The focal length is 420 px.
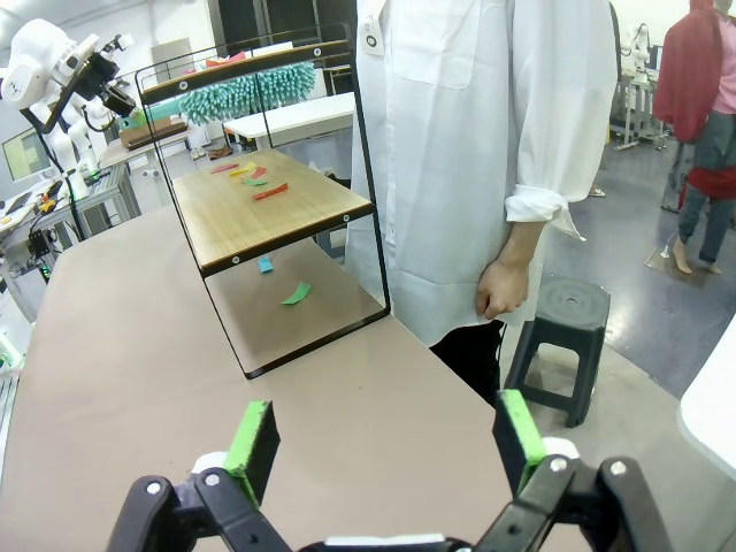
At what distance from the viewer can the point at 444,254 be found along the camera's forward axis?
63.8cm

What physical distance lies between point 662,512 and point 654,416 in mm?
376

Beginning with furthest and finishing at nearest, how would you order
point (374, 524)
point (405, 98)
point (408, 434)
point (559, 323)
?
point (559, 323) > point (405, 98) > point (408, 434) > point (374, 524)

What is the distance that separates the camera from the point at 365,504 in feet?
1.09

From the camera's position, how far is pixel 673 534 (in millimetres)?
806

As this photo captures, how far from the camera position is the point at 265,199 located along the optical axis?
0.52 m

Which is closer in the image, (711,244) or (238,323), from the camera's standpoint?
(238,323)

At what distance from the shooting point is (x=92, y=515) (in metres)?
0.32

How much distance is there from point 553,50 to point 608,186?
2793mm

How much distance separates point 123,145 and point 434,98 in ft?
7.24

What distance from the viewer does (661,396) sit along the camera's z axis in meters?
1.21

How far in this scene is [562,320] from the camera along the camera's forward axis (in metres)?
1.14

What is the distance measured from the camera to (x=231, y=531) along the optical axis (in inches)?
3.08

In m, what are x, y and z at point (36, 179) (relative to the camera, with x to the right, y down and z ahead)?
(-2.524, -0.809, 2.341)

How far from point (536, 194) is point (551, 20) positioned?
9.77 inches

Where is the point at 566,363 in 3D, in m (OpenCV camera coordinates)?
(0.745, 0.291, 1.420)

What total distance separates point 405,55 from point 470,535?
0.58 m

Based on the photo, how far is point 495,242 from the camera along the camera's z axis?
0.62m

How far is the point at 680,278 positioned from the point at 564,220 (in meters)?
1.76

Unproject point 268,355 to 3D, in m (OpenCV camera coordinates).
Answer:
(-0.128, 0.089, 0.513)

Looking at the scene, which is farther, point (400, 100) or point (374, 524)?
point (400, 100)

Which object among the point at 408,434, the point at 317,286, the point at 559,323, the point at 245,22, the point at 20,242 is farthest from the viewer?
the point at 245,22

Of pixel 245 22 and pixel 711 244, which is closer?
pixel 711 244
